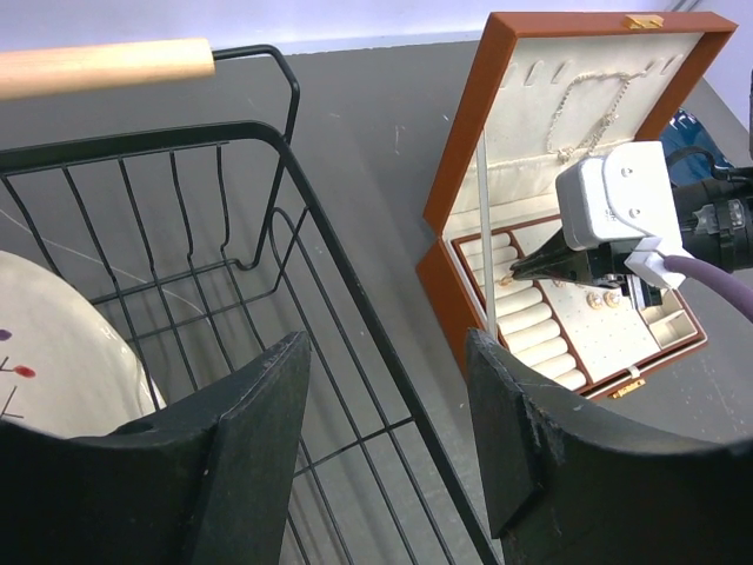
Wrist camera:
How far is the wooden box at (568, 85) beyond where the jaws currently end, along the gripper axis, in inches?
That'd be 10.2 in.

Side offset from my fingertips to the wooden box, in inches?
Should be 5.4 in to the right.

